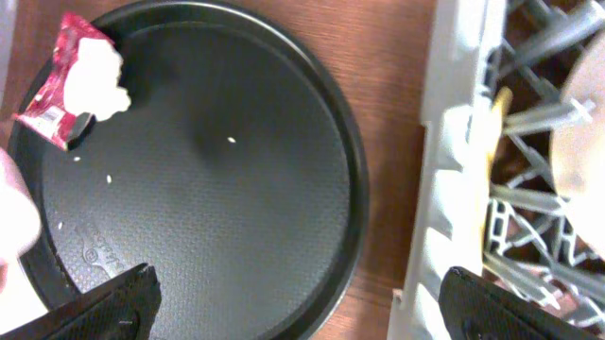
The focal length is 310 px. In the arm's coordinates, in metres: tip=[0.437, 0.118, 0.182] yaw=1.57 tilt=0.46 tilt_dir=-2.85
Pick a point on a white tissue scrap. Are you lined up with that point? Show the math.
White tissue scrap: at (95, 95)
Where the gripper would land: (329, 210)
Error right in the image: about -0.212 m
Error up in the image: about 0.103 m
Image right, in the arm's axes = (cos(yaw), sin(yaw)) = (cos(1.57), sin(1.57)) = (0.001, 1.000)
Image up, in the arm's axes = (-sin(yaw), cos(yaw)) = (-1.000, 0.001)
Move = error right * image right + error up * image up = -0.212 * (0.001, 1.000) + 0.103 * (-1.000, 0.001) = (-0.103, -0.212) m
Goal = tip + move = (0.437, 0.118) + (-0.103, -0.212) = (0.334, -0.094) m
Length of the move = sqrt((-0.103)^2 + (-0.212)^2) = 0.236 m
Lined up (within 0.02 m)? 0.236 >= 0.02, so no
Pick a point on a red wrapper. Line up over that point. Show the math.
Red wrapper: at (58, 126)
Where the gripper would land: (329, 210)
Error right in the image: about -0.266 m
Error up in the image: about 0.078 m
Image right, in the arm's axes = (cos(yaw), sin(yaw)) = (cos(1.57), sin(1.57)) = (0.001, 1.000)
Image up, in the arm's axes = (-sin(yaw), cos(yaw)) = (-1.000, 0.001)
Move = error right * image right + error up * image up = -0.266 * (0.001, 1.000) + 0.078 * (-1.000, 0.001) = (-0.078, -0.266) m
Goal = tip + move = (0.437, 0.118) + (-0.078, -0.266) = (0.359, -0.148) m
Length of the move = sqrt((-0.078)^2 + (-0.266)^2) = 0.277 m
Already lined up (within 0.02 m)? 0.277 >= 0.02, so no
